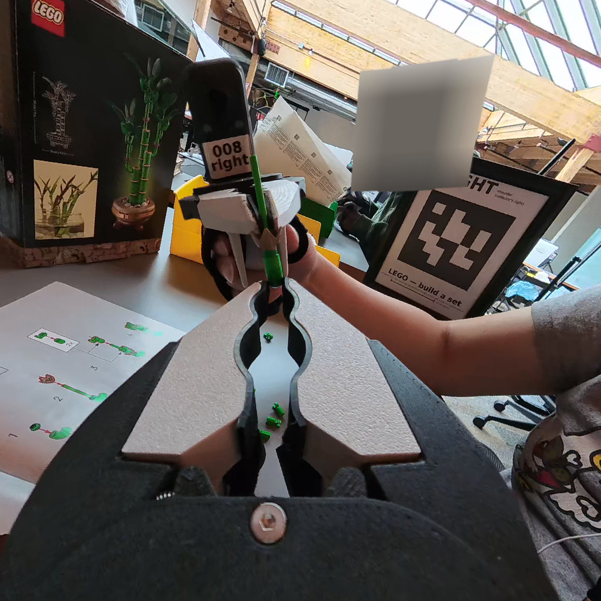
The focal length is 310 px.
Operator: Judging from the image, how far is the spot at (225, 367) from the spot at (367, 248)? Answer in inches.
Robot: 40.3 in
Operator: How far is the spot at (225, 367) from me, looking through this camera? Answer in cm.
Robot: 8.4 cm
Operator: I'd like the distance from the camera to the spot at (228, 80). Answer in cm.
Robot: 22.4 cm
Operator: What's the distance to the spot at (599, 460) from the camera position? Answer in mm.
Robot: 272 mm
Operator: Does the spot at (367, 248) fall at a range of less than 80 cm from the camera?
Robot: No
